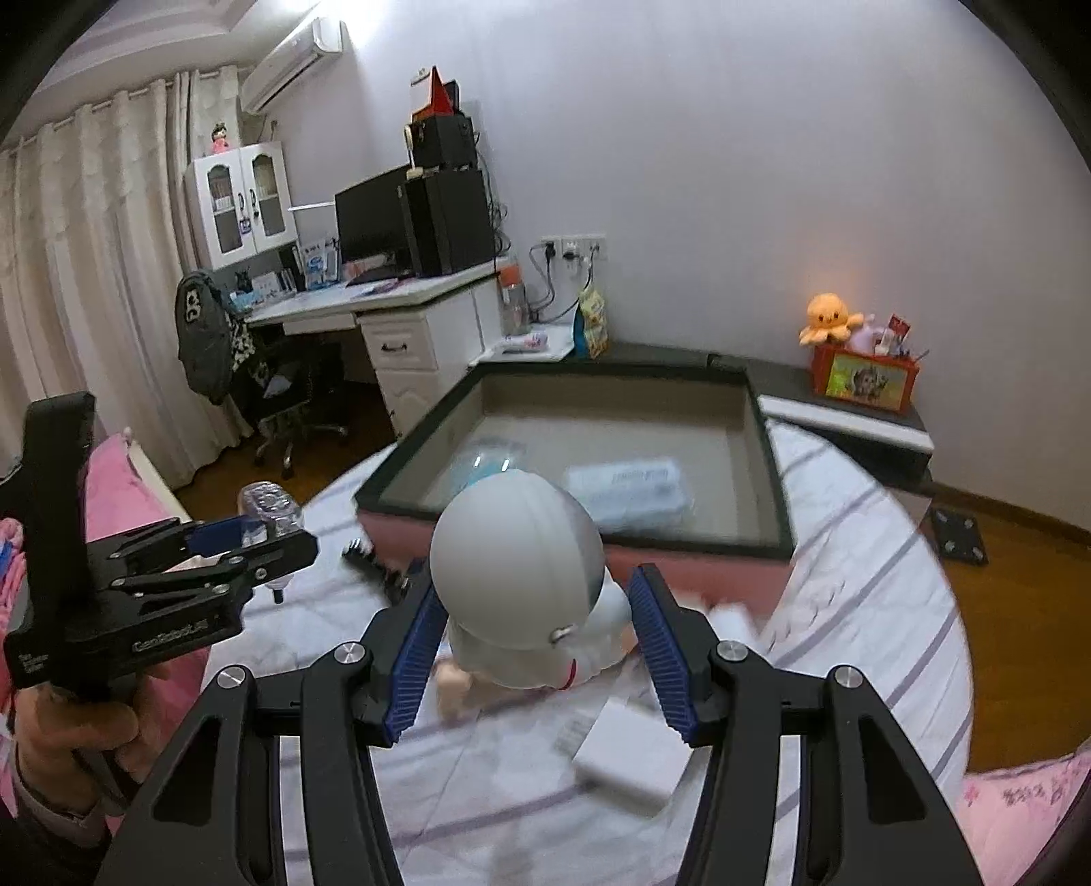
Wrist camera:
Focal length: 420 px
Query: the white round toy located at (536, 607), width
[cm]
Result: 4 centimeters
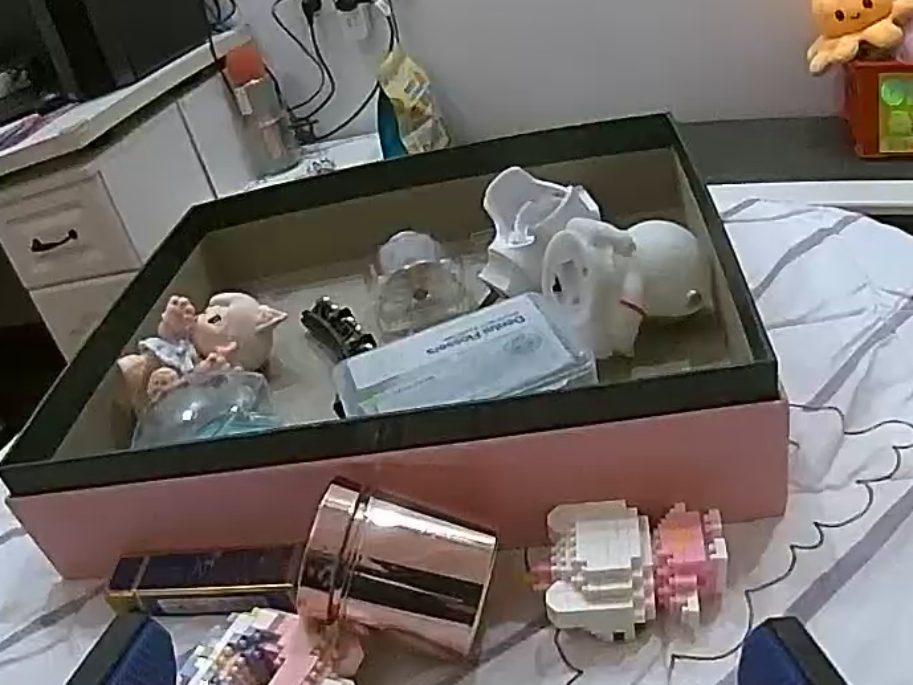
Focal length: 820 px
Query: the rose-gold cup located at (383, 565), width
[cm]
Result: 4 centimeters
